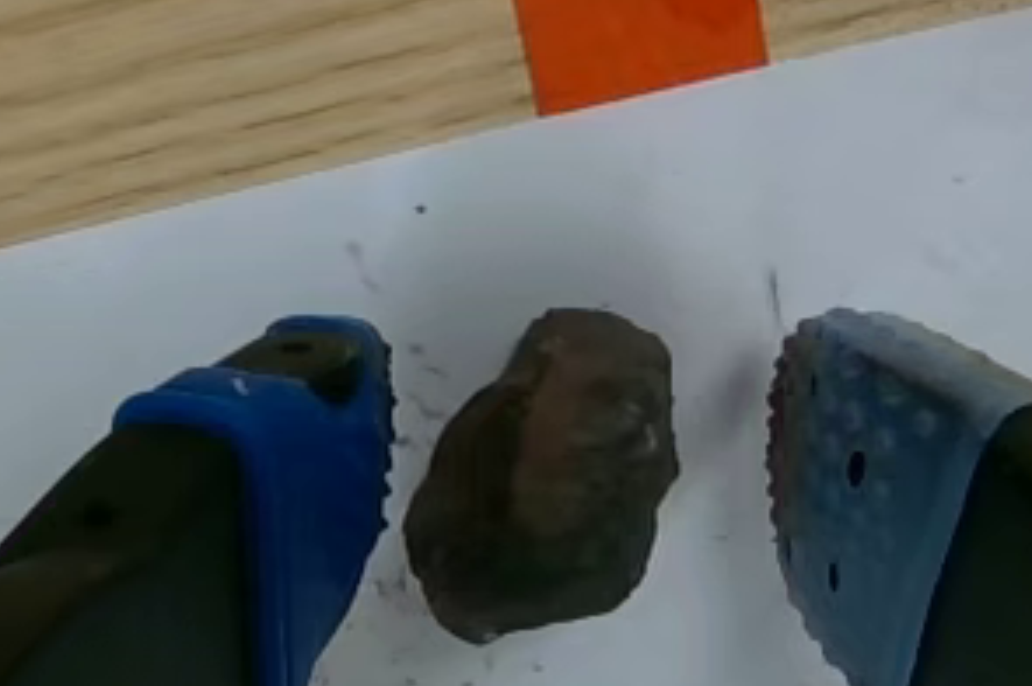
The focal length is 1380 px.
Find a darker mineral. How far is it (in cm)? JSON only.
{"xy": [529, 530], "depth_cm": 11.6}
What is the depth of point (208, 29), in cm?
11.5
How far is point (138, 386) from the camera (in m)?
0.12
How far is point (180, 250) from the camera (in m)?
0.12
